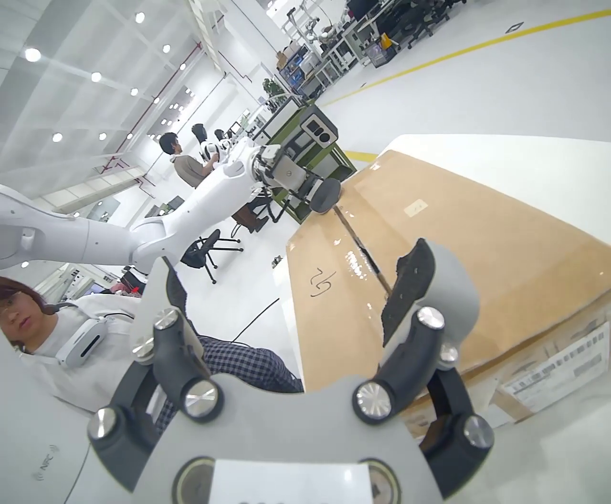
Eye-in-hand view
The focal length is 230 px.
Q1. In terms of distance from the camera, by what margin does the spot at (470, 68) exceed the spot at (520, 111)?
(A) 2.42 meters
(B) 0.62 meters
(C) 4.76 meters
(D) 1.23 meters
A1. B

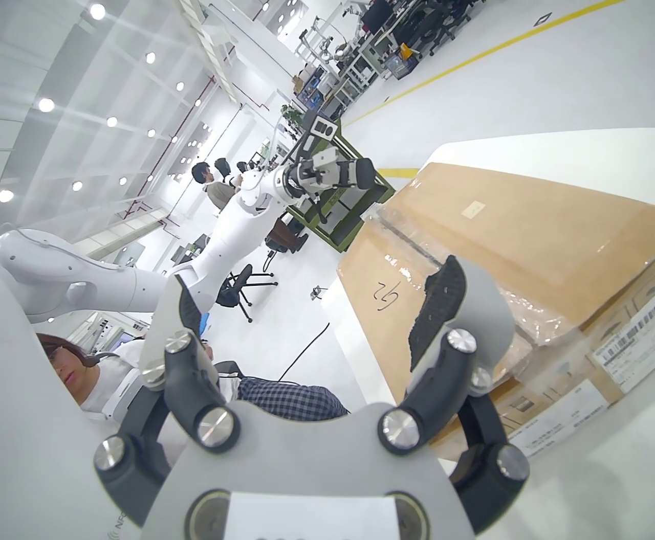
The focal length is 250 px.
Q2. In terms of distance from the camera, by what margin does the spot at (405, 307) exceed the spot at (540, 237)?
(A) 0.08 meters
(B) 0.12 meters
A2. A

